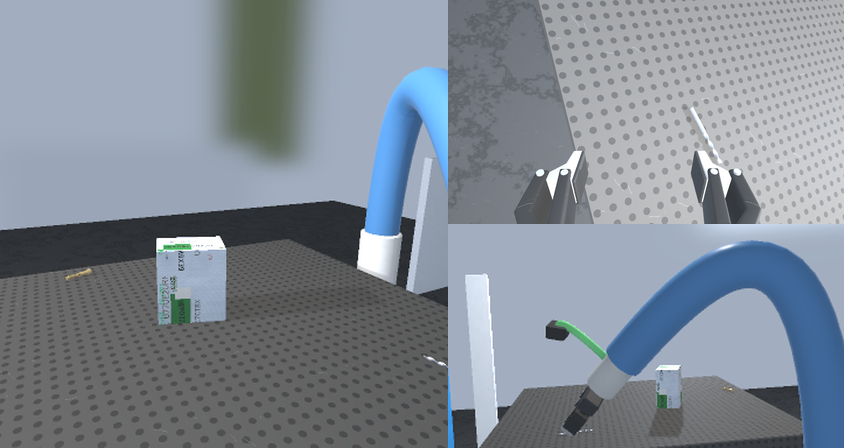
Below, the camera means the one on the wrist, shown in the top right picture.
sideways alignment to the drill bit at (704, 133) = Right: 7 cm.
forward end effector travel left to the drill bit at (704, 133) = 7 cm.
